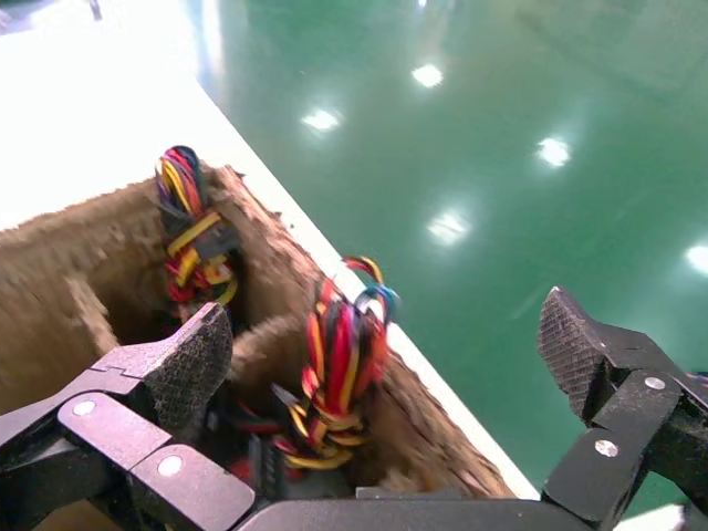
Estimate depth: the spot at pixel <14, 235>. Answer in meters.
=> I'd say 0.220 meters.
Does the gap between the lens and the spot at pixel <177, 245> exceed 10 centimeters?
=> yes
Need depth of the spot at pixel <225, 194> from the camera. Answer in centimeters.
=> About 25.8 centimeters from the camera.
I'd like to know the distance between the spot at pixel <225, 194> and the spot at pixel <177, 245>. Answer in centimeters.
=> About 4.2 centimeters, straight-line.
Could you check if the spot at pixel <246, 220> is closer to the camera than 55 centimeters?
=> yes
